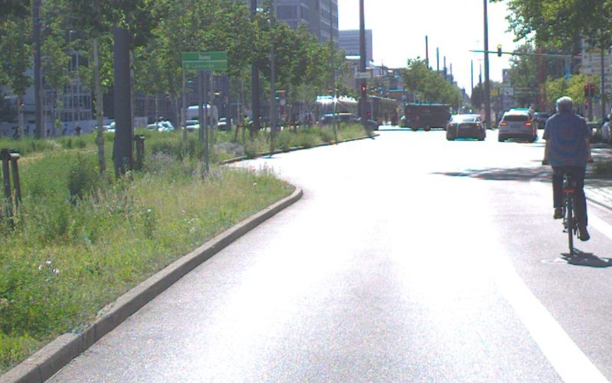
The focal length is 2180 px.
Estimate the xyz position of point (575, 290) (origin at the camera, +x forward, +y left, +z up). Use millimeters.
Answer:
(20689, -2563, -931)

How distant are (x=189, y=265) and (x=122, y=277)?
86.6 inches

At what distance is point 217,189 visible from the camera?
39.9 m

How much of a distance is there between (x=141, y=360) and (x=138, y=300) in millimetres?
3659

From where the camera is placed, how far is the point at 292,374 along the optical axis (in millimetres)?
13735

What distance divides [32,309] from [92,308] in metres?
2.59

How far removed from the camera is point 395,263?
24.6 m

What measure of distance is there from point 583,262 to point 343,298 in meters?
6.08

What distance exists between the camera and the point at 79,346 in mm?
14285

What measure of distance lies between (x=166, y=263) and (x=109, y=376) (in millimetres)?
8606

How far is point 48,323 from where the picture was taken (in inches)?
576

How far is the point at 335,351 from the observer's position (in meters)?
15.0

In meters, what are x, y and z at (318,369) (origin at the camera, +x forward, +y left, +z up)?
(13.98, -0.08, -1.13)

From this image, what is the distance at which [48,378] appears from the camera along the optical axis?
12.6 m

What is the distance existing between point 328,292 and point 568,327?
4.06 metres

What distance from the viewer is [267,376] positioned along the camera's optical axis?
1349 centimetres

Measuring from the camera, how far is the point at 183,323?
17.1 metres

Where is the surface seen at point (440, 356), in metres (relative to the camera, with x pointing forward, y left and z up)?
(14.71, -0.90, -1.10)
